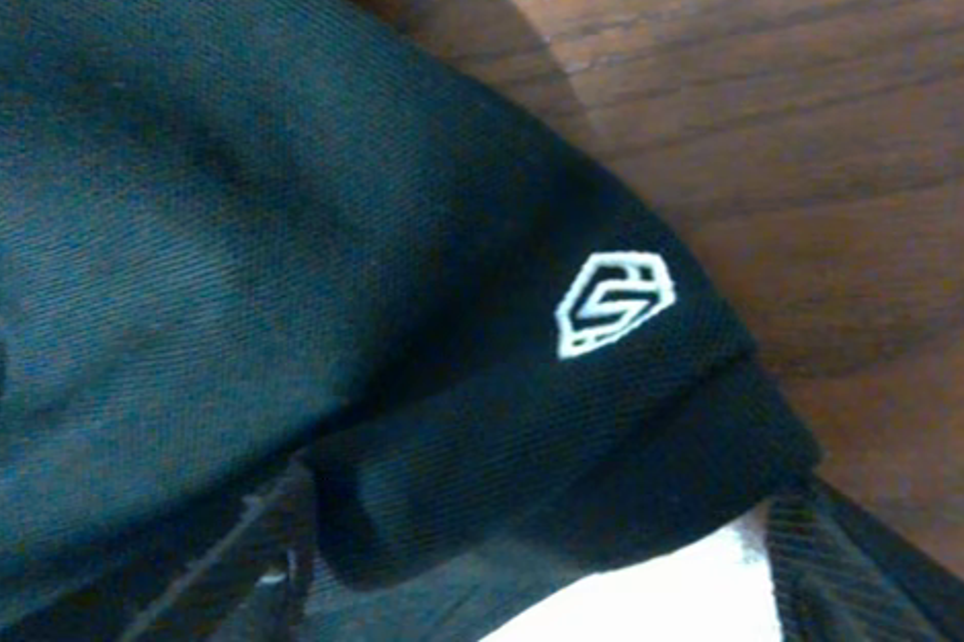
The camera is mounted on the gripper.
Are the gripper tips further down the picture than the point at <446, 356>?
Yes
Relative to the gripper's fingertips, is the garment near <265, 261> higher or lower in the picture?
Higher
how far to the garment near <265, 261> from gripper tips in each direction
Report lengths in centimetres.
Left by 4.0 centimetres, up by 3.2 centimetres, forward by 1.6 centimetres
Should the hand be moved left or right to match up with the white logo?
Right
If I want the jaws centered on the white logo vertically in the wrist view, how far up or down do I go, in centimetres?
Up by 2.9 centimetres
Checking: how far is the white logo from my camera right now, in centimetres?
9.5 centimetres
